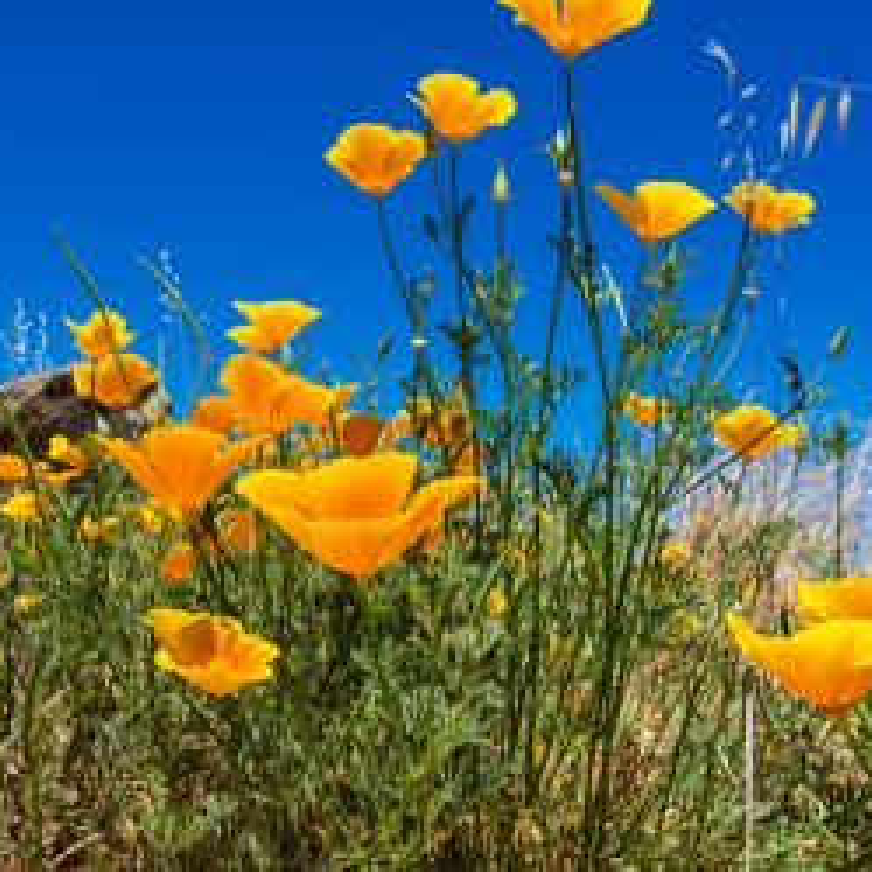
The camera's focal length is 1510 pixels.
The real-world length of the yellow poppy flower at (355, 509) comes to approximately 5 centimetres.
